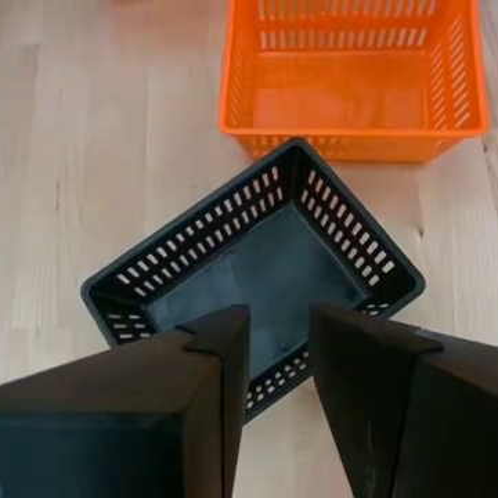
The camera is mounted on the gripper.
> Picture the gripper moving 0.4 m forward the way it points: would its fingertips end up past the skewed black basket at <278, 246>? Return a boolean.
True
> To withdraw sideways from the orange basket at <352, 74>, should the gripper move to the left or to the right?
Left.
> Given the location of the orange basket at <352, 74>, what camera-frame translation (left/right, up/down, forward/back) would bring the skewed black basket at <278, 246> to it?
Right by 0.06 m, up by 0.13 m and forward by 0.03 m.
